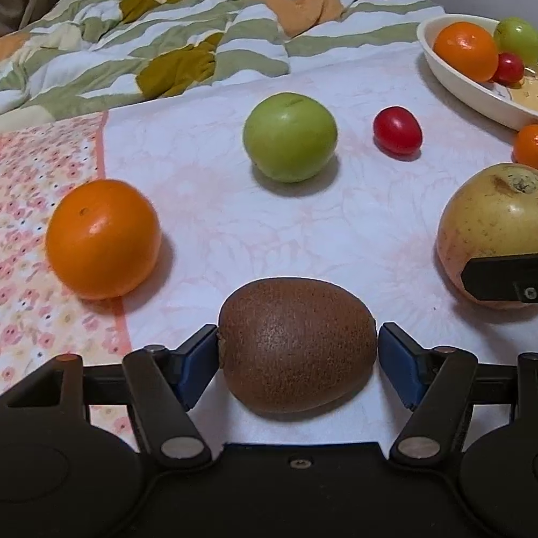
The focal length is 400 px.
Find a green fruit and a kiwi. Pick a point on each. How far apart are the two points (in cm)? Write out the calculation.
Green fruit: pixel (289, 132), depth ≈ 20.5 cm
Kiwi: pixel (299, 343), depth ≈ 13.2 cm
Gap across the image ≈ 9.1 cm
Depth gap = 20.5 − 13.2 = 7.3 cm
Straight-line distance = √(gap across the image² + depth gap²) = √(9.1² + 7.3²) = 11.7 cm
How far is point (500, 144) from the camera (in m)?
0.270
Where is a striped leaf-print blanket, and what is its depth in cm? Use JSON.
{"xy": [101, 52], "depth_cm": 67.1}
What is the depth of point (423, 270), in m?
0.201
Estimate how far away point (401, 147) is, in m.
0.245
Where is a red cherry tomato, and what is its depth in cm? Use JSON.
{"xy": [397, 132], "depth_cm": 24.3}
